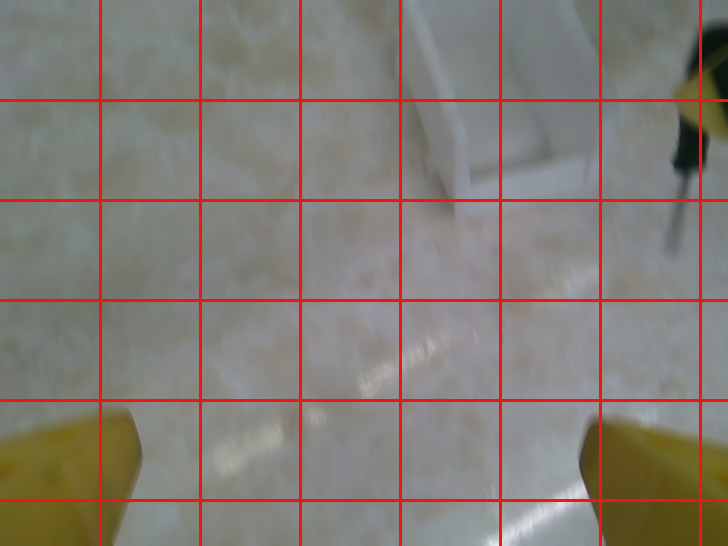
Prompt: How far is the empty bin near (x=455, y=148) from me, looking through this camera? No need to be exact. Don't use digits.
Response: two hundred ninety-nine millimetres

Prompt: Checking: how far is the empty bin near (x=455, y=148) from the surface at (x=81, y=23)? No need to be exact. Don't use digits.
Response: three hundred sixty millimetres

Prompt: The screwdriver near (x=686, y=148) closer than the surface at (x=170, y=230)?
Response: yes

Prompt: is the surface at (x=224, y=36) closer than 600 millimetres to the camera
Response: yes

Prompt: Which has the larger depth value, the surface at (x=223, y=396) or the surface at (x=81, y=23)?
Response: the surface at (x=81, y=23)

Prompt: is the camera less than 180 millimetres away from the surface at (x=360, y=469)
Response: no

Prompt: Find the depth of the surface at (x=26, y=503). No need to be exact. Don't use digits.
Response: sixty-four millimetres

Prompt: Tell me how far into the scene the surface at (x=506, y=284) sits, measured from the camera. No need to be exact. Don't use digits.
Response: three hundred fifty-one millimetres

